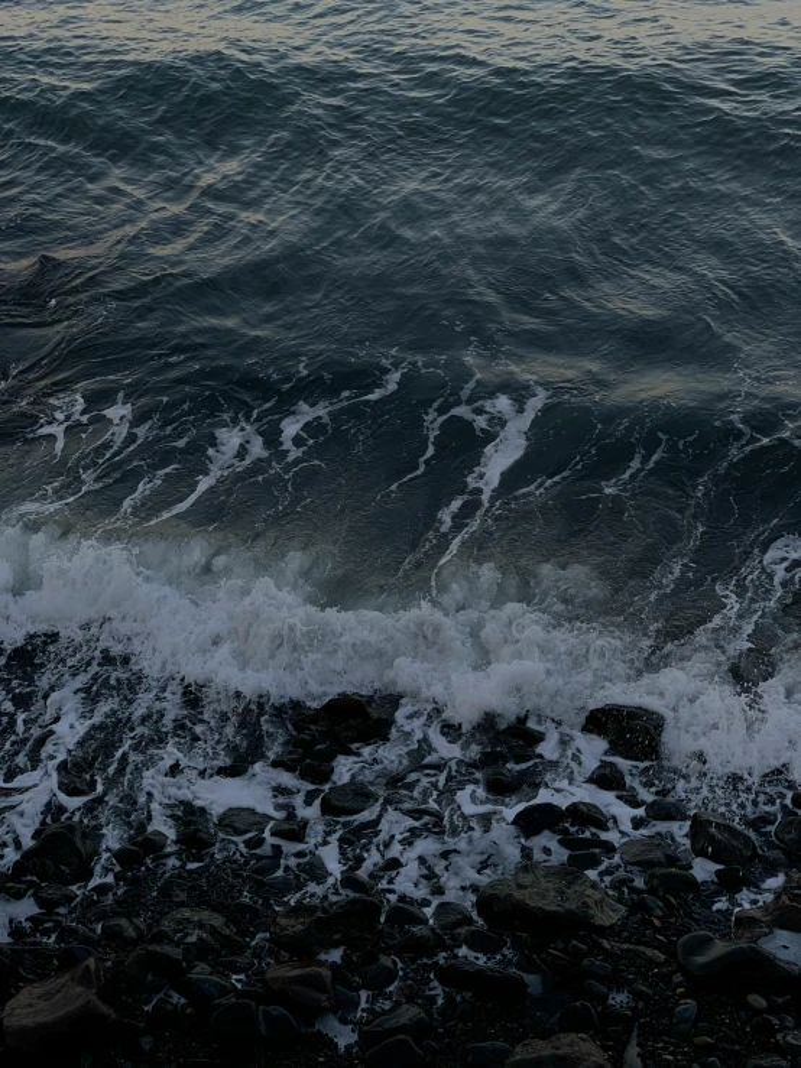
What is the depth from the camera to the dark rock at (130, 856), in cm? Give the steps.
Edge pixels: (118, 867), (140, 850)
True size parallel to the image plane ≈ 29.1 cm
Size in the image = √((140 - 118)² + (867 - 850)²) = 28 px
Focal length ≈ 1000 px
Distance = focal length × true size / size in the image = 1000 × 29.1 / 28 = 1039.3 cm
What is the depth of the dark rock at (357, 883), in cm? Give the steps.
Edge pixels: (340, 877), (374, 890)
True size parallel to the image plane ≈ 37.1 cm
Size in the image = √((374 - 340)² + (890 - 877)²) = 36 px
Distance = focal length × true size / size in the image = 1000 × 37.1 / 36 = 1030.6 cm
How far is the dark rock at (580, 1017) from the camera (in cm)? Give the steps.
Edge pixels: (557, 1020), (598, 1020)
True size parallel to the image plane ≈ 35.3 cm
Size in the image = 598 - 557 = 41 px
Distance = focal length × true size / size in the image = 1000 × 35.3 / 41 = 861.0 cm
